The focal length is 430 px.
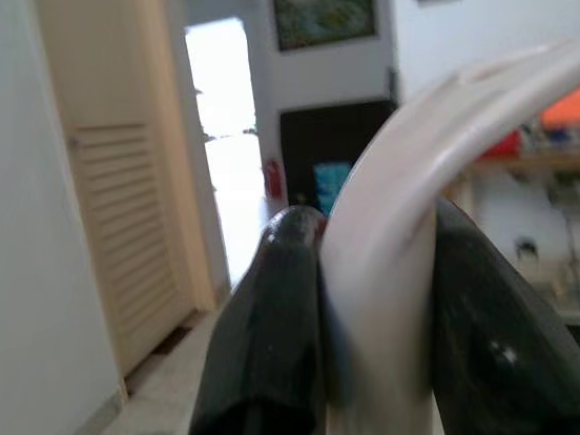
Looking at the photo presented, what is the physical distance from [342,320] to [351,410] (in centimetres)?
1.9

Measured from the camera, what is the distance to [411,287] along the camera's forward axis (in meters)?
0.064

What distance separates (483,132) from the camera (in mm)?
61

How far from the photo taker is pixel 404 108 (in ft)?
0.243

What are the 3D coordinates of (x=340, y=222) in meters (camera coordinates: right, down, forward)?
(0.008, 0.001, 0.068)

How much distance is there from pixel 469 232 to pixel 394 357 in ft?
0.077

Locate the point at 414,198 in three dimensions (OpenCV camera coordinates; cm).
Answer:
(1.8, -0.3, 6.0)

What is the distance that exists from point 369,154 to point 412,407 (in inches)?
1.75

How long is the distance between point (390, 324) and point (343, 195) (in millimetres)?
22

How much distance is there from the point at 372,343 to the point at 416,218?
0.070 ft

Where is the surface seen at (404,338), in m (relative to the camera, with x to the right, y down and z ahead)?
(0.018, 0.019, 0.068)

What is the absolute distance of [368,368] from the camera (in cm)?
6.9

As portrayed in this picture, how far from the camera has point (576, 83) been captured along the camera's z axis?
6.5cm

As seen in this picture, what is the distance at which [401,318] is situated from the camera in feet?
0.216

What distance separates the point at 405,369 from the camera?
0.070 m

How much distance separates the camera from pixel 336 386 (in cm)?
7.3

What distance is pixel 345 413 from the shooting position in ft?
0.246
